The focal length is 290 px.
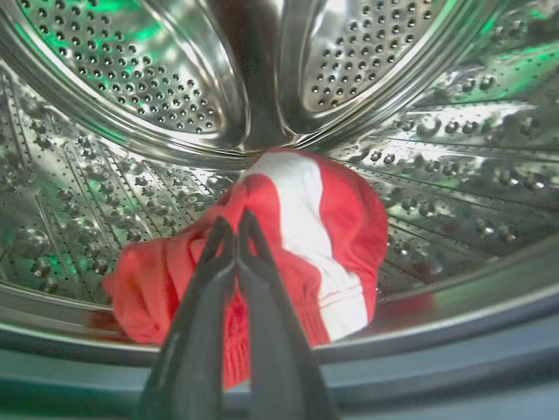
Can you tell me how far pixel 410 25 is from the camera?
32.6 cm

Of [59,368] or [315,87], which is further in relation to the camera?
[315,87]

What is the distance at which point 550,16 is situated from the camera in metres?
0.27

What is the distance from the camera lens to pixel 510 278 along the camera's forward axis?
6.37 inches

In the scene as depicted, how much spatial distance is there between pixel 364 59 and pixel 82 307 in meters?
0.37

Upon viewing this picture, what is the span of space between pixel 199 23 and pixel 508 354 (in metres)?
0.36

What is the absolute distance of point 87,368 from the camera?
0.13 m

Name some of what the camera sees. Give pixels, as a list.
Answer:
- separate red garment (337, 216)
- drum (46, 175)

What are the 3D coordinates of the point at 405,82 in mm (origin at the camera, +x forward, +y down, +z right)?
(358, -153, 151)

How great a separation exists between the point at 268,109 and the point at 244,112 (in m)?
0.03

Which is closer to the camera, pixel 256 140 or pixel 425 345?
pixel 425 345

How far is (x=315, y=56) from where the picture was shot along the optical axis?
1.105 feet

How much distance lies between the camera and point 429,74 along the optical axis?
0.35 metres

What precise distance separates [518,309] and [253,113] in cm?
32.6

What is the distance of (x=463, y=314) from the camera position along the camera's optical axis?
0.525ft

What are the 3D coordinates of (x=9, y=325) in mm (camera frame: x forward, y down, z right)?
(114, 53, -122)

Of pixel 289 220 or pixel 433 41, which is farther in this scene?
pixel 433 41

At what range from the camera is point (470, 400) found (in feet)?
0.44
